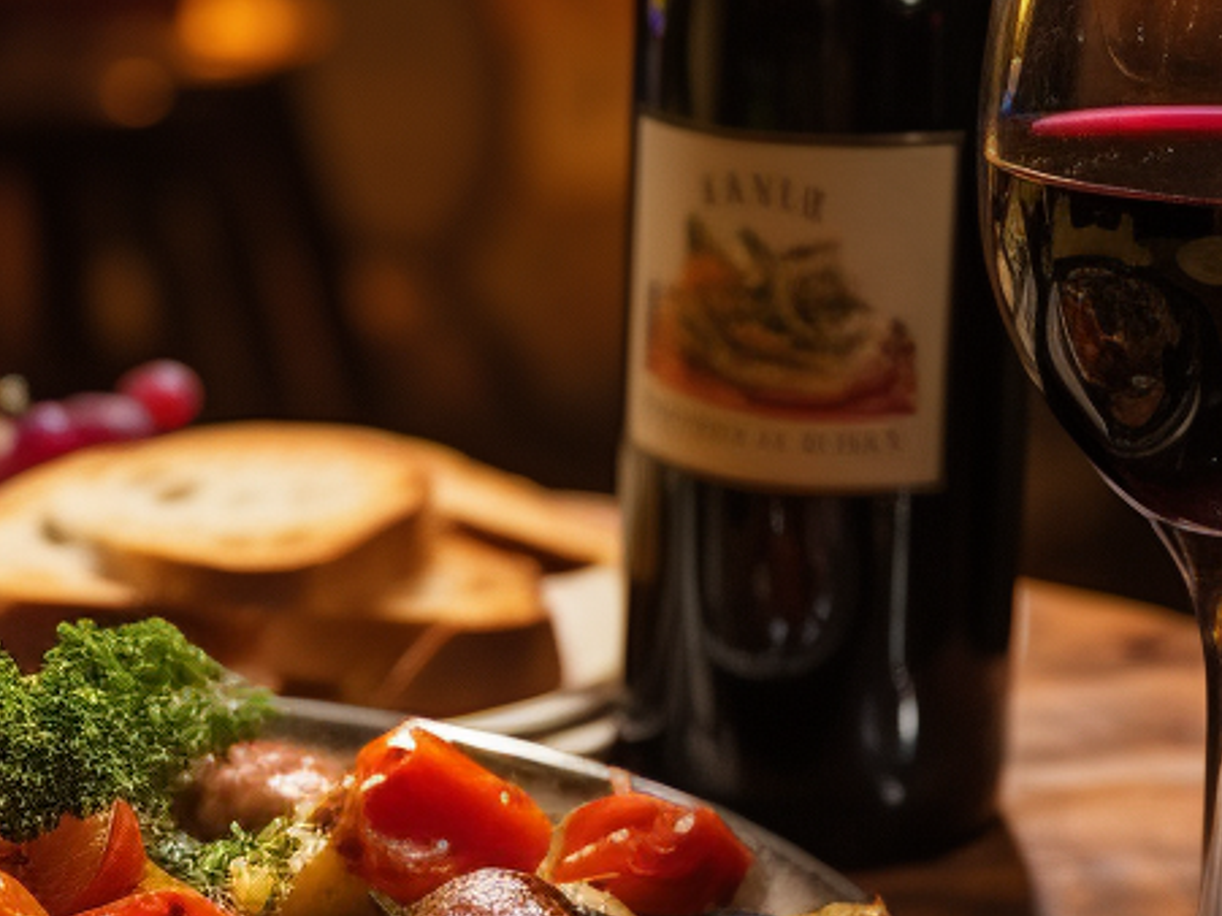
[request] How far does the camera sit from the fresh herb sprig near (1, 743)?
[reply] 73.4 cm.
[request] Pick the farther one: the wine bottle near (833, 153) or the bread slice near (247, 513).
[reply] The bread slice.
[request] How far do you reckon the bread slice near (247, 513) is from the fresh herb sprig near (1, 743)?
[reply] 25.0 cm.
